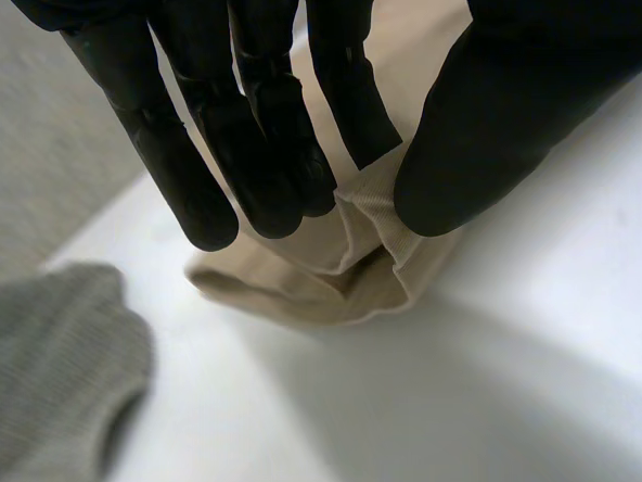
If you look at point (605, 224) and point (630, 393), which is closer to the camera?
point (630, 393)

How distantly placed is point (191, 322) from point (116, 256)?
21.4 cm

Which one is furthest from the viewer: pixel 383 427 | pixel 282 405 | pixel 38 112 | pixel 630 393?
pixel 38 112

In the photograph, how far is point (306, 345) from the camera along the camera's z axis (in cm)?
20.3

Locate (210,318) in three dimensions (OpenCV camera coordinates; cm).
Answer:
(-6.7, 4.8, 26.1)

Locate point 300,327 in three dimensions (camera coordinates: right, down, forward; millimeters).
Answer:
(-10, 43, 212)

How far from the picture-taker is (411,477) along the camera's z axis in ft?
0.471

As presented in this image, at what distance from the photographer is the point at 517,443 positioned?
13.8 centimetres

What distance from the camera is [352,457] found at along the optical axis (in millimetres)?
156

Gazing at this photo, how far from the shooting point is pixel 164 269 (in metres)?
0.346

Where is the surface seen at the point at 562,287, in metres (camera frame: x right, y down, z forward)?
(0.094, 0.018, 0.164)

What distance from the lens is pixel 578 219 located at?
179mm

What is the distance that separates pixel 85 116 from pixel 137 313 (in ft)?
1.258

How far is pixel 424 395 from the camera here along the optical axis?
0.522ft

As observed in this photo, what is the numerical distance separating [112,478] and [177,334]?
0.276ft

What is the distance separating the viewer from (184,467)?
19.2 cm

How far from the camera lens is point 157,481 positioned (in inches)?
7.66

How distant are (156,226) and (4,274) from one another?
30.5cm

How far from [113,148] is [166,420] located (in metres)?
0.495

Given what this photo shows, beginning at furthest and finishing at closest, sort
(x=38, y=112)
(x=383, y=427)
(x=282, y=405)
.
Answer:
1. (x=38, y=112)
2. (x=282, y=405)
3. (x=383, y=427)

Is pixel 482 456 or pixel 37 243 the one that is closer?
pixel 482 456

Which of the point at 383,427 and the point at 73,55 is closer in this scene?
the point at 383,427

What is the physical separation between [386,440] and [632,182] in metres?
0.148
